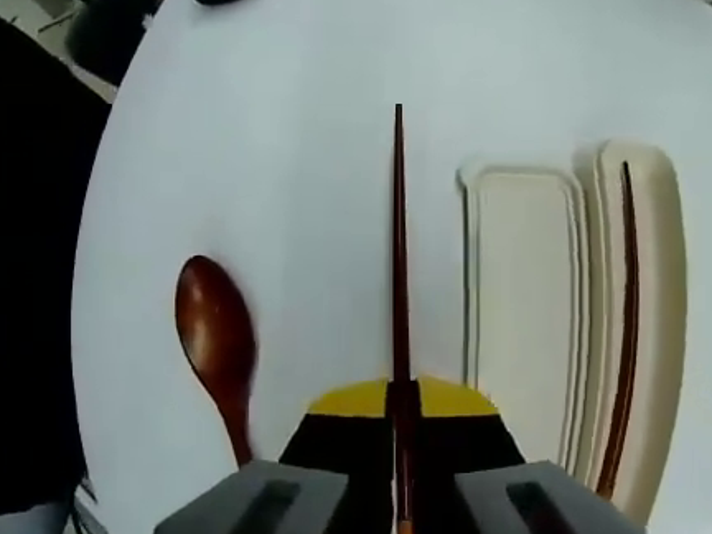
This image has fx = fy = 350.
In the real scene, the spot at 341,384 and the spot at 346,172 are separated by 9.5 centimetres, point to point.
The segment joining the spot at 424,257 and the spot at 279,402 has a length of 9.3 centimetres.
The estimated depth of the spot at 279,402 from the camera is 15.0 centimetres.
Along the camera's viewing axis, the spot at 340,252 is 15.2 centimetres out.
